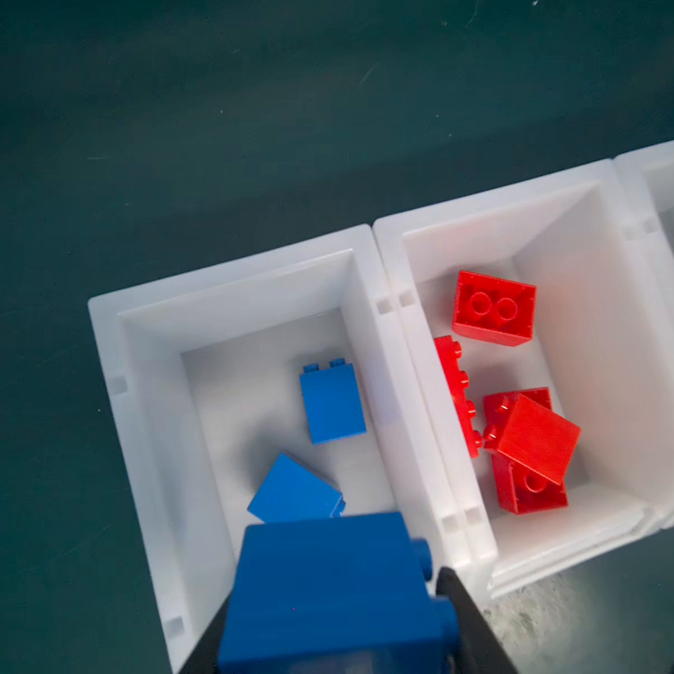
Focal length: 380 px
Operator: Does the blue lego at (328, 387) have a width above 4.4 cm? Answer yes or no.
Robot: no
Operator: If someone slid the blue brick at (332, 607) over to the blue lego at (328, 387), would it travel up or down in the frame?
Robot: up
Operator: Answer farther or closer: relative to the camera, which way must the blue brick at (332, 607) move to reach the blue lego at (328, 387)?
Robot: farther
